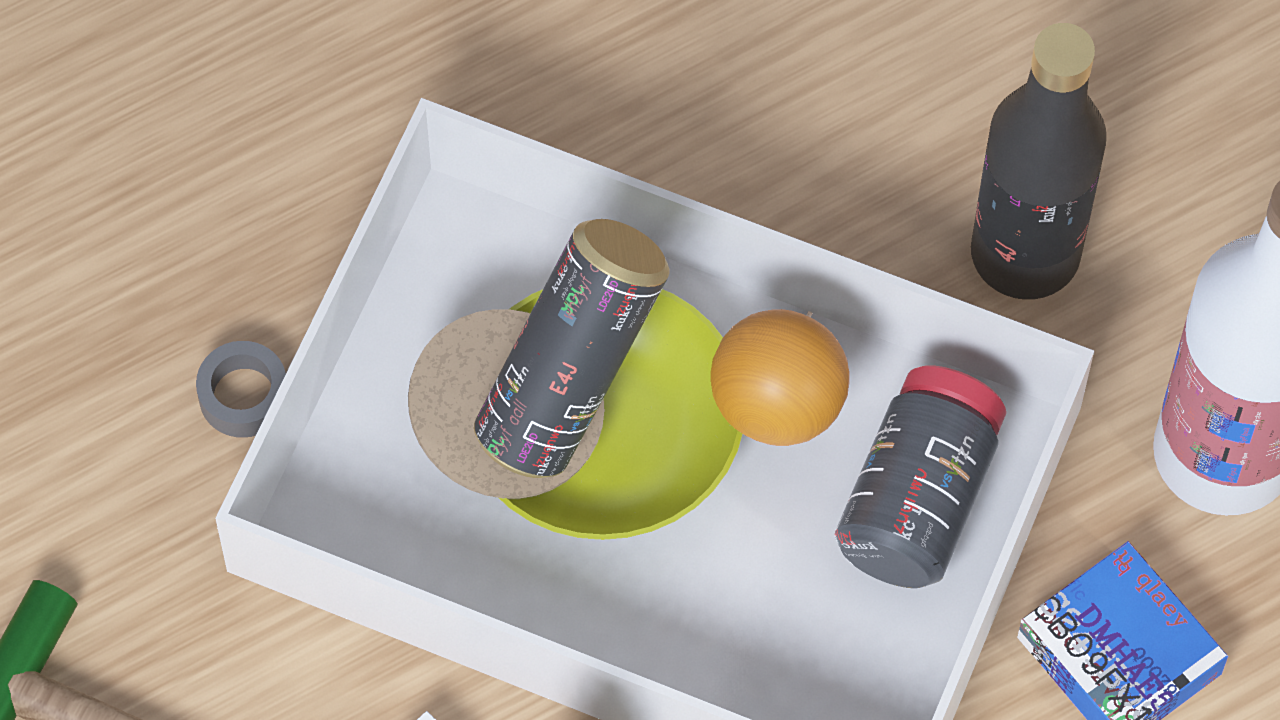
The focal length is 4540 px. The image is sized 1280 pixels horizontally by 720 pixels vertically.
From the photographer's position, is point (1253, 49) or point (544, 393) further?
point (1253, 49)

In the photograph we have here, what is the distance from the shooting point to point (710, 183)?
8.096 ft

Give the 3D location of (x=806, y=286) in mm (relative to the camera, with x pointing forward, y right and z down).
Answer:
(2407, 88, -39)

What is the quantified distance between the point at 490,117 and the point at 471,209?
5.8cm

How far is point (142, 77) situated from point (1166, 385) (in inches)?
22.99

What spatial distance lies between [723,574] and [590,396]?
0.136m

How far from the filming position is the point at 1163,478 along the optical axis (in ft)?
7.864

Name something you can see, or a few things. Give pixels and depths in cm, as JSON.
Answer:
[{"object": "box", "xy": [1122, 642], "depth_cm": 233.0}]

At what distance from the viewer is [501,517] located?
7.824 ft

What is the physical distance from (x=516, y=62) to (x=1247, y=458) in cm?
47.0

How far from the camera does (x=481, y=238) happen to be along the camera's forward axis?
2450 mm

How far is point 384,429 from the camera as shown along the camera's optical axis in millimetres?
2405

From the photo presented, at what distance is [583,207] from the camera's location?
2.432 meters

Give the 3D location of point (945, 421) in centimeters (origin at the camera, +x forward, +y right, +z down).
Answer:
(234.2, 15.8, 3.2)

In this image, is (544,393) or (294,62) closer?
(544,393)

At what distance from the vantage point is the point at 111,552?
237.9 centimetres

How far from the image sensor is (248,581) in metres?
2.373
